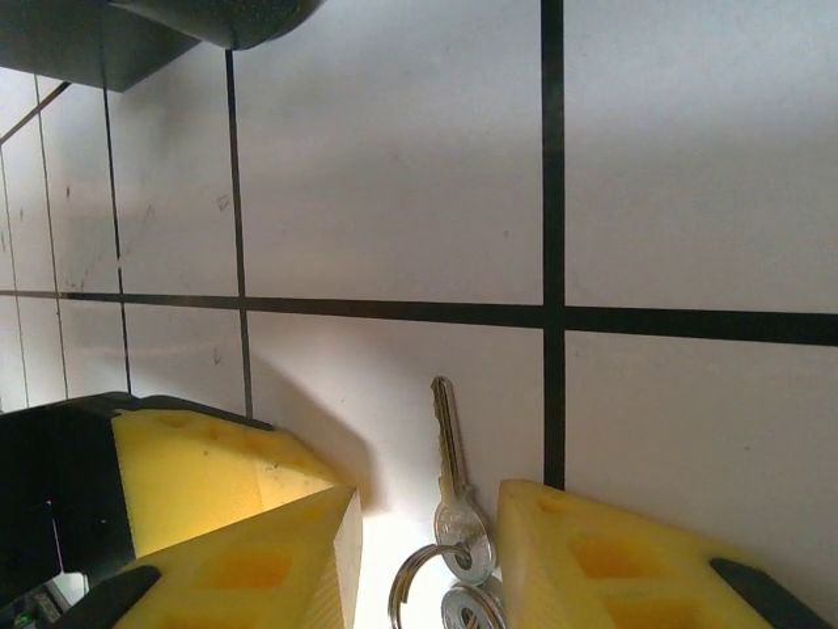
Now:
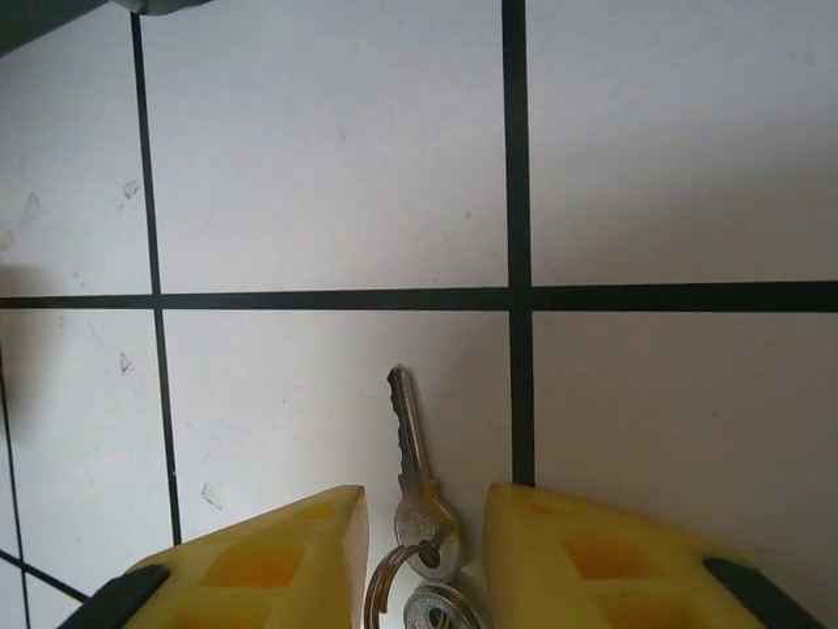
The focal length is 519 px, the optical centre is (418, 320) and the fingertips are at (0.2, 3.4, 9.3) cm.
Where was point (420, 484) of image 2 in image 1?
[455, 487]
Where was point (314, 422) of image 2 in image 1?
[370, 422]
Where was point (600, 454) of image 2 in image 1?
[625, 469]
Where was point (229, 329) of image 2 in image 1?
[300, 332]
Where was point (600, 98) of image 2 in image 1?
[634, 120]
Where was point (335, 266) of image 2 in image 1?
[389, 278]
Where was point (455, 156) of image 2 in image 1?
[495, 177]
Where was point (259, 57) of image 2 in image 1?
[326, 85]
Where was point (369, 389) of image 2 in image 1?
[418, 395]
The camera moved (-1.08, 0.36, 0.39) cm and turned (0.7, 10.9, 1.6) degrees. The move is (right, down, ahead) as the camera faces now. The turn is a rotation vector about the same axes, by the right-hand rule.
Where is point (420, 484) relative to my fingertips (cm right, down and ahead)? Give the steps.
In image 1: (455, 487)
Lens distortion: small
Corrected for the turn = (455, 487) rotated by (-0.7, -10.9, -1.6) degrees = (361, 495)
Parallax in x = 361 − 420 = -59 px
Pixels from centre = 361 − 418 = -57 px
Depth = (focal length × move right − pixels from centre × move ahead) / parallax = (519 × (-1.08) − (-57) × 0.39) / (-59) = (-560.52 − (-22.23)) / (-59) = -538.29 / (-59) = 9.1 cm
Right of the camera = (x − centre x) × depth / focal length = (420 − 418) × 9.1 / 519 = 0.0 cm
Down from the camera = (y − centre y) × depth / focal length = (484 − 320) × 9.1 / 519 = 2.9 cm
Offset = (right, down, depth) − fingertips = (0.0, 2.9, 9.1) − (0.2, 3.4, 9.3) = (-0.2, -0.5, -0.2) cm
Between the fingers? yes
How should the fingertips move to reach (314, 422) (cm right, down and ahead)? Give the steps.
In image 1: (370, 422)
Lens distortion: small
Corrected for the turn = (370, 422) rotated by (-0.7, -10.9, -1.6) degrees = (270, 435)
Parallax in x = 270 − 314 = -44 px
Pixels from centre = 270 − 418 = -148 px
Depth = (focal length × move right − pixels from centre × move ahead) / parallax = (519 × (-1.08) − (-148) × 0.39) / (-44) = (-560.52 − (-57.72)) / (-44) = -502.8 / (-44) = 11.4 cm
Right of the camera = (x − centre x) × depth / focal length = (314 − 418) × 11.4 / 519 = -2.3 cm
Down from the camera = (y − centre y) × depth / focal length = (422 − 320) × 11.4 / 519 = 2.2 cm
Offset = (right, down, depth) − fingertips = (-2.3, 2.2, 11.4) − (0.2, 3.4, 9.3) = (-2.5, -1.2, 2.1) cm
Between the fingers? no
